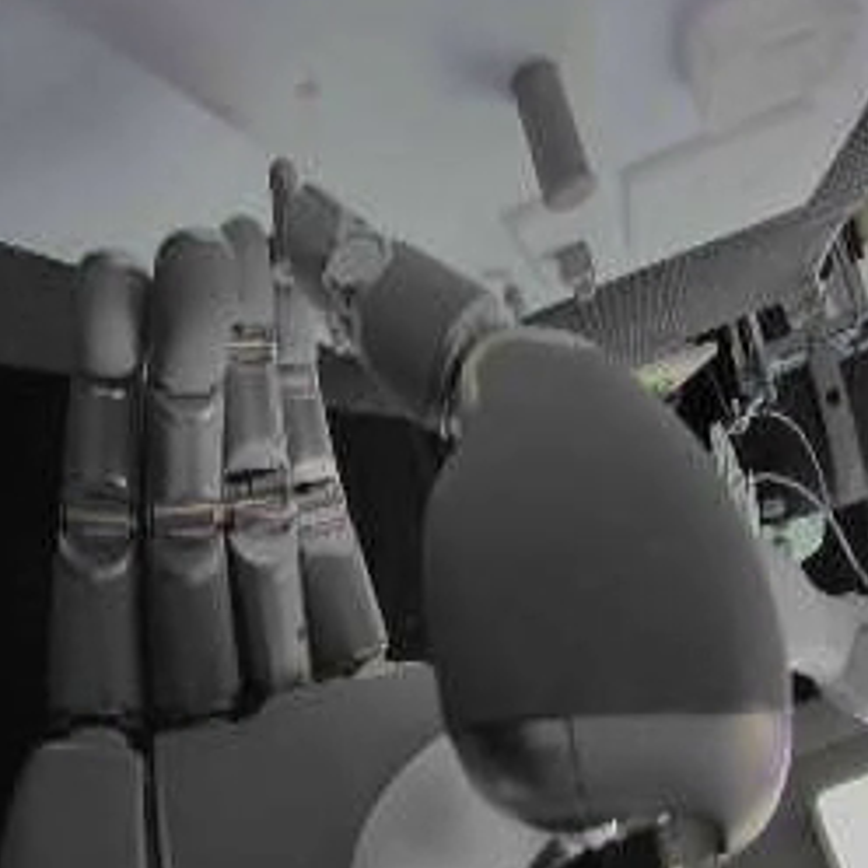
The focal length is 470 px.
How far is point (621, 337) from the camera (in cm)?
57.0
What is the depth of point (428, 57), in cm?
12.8
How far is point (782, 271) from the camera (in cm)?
45.0
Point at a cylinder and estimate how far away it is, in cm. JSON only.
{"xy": [547, 120], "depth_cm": 12.9}
